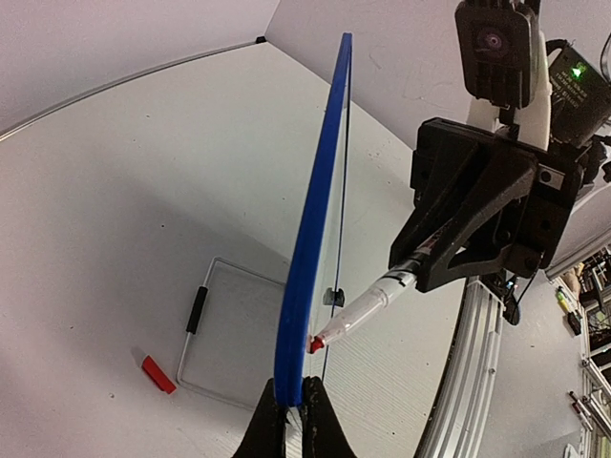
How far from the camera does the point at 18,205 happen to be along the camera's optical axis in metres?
0.296

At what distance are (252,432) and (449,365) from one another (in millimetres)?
479

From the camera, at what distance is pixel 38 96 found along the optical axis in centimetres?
36.8

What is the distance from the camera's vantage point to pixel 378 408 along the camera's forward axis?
0.352 meters

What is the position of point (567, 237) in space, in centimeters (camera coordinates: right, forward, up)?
(74.4, 68.2, -3.8)

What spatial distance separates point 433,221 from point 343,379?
0.959 feet

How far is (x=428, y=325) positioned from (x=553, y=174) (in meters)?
0.384

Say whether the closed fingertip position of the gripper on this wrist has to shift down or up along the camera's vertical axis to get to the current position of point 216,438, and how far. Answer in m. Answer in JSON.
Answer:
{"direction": "down", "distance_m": 0.161}

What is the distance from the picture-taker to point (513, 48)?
0.102m

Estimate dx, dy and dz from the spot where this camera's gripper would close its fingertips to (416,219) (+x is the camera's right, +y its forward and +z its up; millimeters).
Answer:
(50, 38, 53)

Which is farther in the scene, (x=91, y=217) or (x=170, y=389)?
(x=91, y=217)

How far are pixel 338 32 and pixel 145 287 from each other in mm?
721

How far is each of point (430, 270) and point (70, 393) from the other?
1.063 ft

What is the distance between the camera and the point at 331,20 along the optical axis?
0.701 m

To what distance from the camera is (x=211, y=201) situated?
16.72 inches

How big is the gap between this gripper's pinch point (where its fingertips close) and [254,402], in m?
0.255

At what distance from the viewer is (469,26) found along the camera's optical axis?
110 mm

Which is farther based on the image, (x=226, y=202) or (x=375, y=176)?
(x=375, y=176)

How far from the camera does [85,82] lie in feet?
1.432

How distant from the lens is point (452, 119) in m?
0.691

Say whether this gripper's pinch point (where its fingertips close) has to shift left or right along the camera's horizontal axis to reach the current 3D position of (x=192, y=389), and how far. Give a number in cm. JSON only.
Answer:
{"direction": "left", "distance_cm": 10.6}

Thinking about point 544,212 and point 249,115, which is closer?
point 544,212

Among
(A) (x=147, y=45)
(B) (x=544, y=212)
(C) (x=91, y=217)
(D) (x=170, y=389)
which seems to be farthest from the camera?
(A) (x=147, y=45)

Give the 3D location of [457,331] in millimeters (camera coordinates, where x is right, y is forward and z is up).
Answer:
(272, 485, -184)

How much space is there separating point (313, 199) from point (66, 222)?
36.2cm

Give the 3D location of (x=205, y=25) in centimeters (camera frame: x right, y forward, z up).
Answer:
(-19.7, 59.1, 42.5)

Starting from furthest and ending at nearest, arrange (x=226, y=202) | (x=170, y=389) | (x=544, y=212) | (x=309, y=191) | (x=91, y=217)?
(x=226, y=202) → (x=91, y=217) → (x=170, y=389) → (x=544, y=212) → (x=309, y=191)
